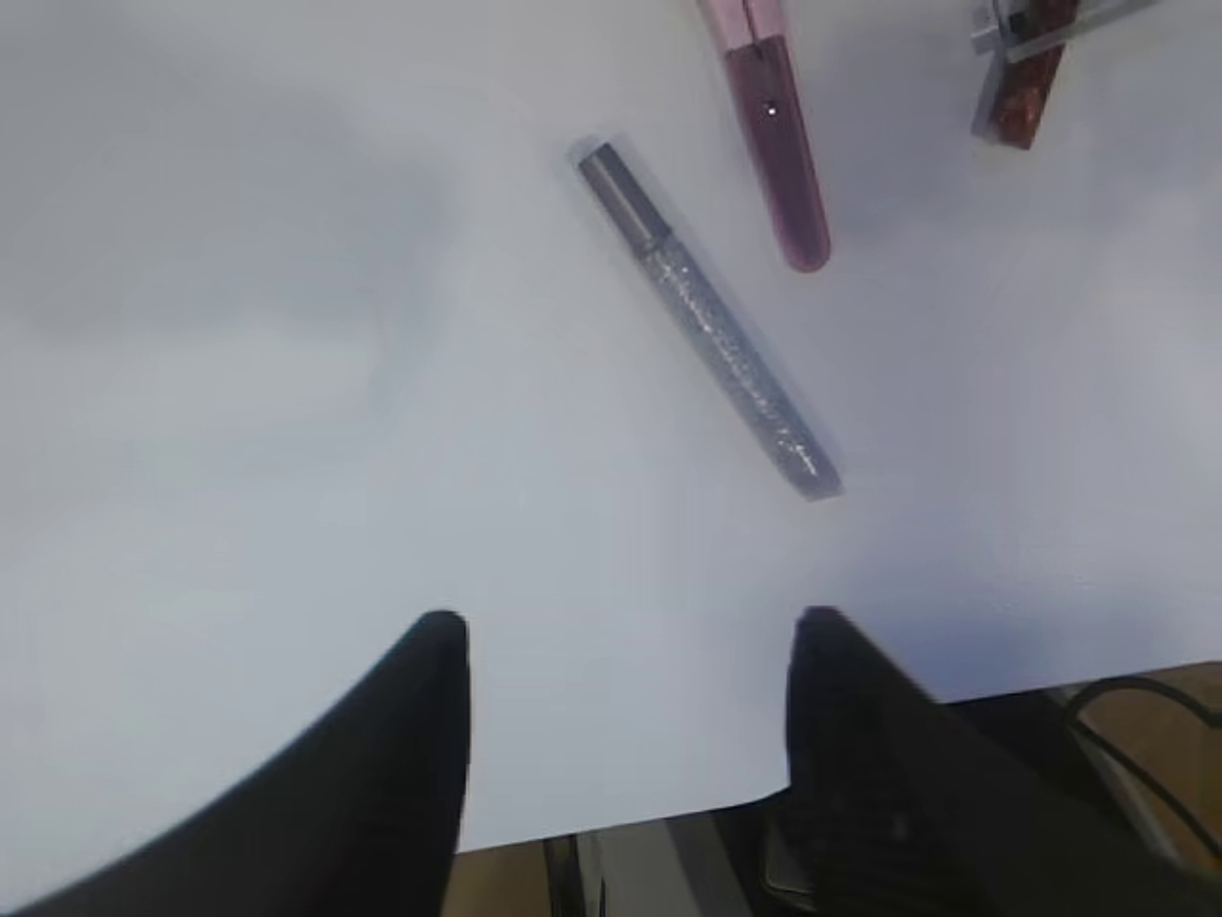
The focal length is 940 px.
Question: How wide should I open the fingers to get around the silver glitter glue pen near <669, 262>? Answer in a sentence.
Answer: Measured across, the silver glitter glue pen near <669, 262> comes to 1.5 centimetres.

Question: distance camera the silver glitter glue pen near <669, 262>
Answer in a sentence.
Answer: Measured from the camera, the silver glitter glue pen near <669, 262> is 27.9 centimetres away.

Question: Give me a length estimate for the silver glitter glue pen near <669, 262>. Answer in a sentence.
Answer: The real-world length of the silver glitter glue pen near <669, 262> comes to approximately 12.7 centimetres.

